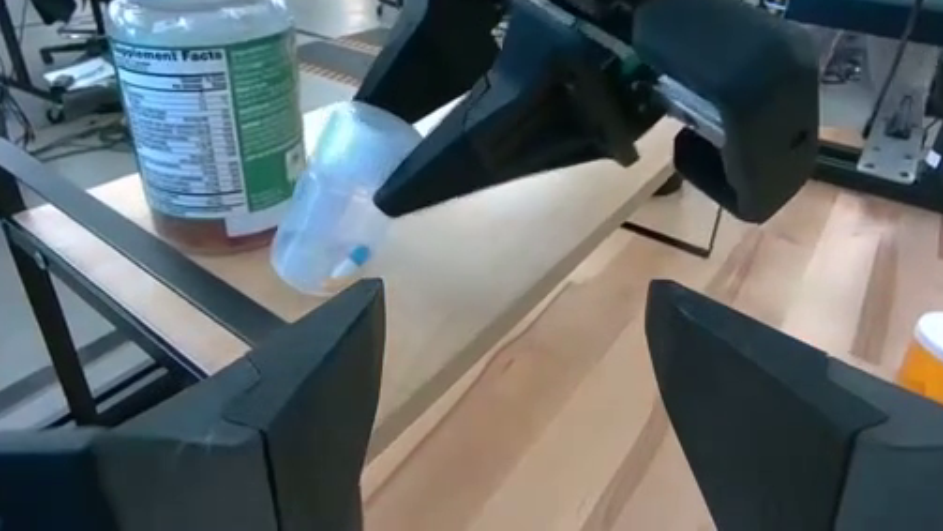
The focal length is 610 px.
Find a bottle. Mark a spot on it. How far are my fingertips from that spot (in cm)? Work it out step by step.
Where the fingertips would meet: pixel (519, 305), depth: about 11.0 cm
Bottle: pixel (201, 27), depth: about 19.4 cm
Forward = object depth - fingertip depth = 19.4 - 11.0 = 8.4 cm
Right of the fingertips: about -9.4 cm
Down from the fingertips: about -7.4 cm
Distance = sqrt(forward^2 + right^2 + down^2) = sqrt(8.4^2 + (-9.4)^2 + (-7.4)^2) = 14.6 cm
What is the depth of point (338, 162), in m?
0.187
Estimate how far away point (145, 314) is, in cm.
20.0
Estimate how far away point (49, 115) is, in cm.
279.1
